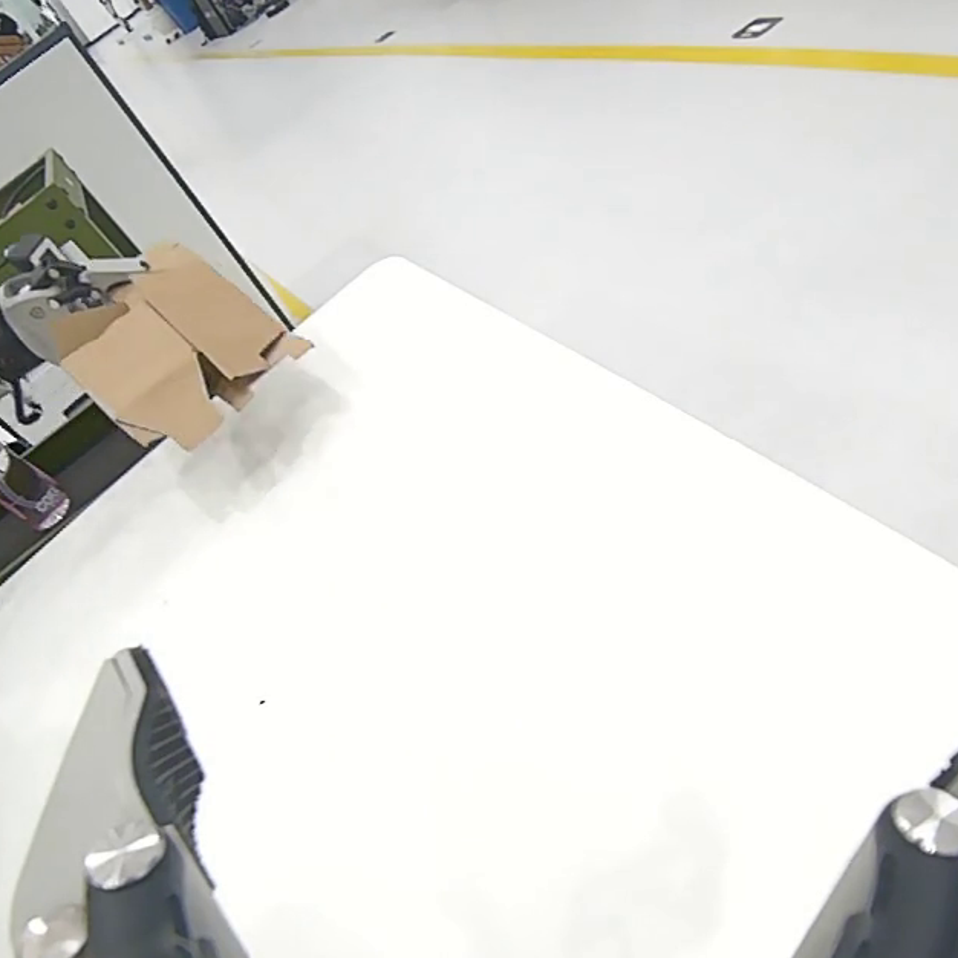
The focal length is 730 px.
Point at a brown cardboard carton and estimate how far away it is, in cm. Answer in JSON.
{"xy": [178, 338], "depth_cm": 55.5}
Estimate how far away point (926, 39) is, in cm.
177.3
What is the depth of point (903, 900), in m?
0.07
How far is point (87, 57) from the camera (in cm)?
126.9
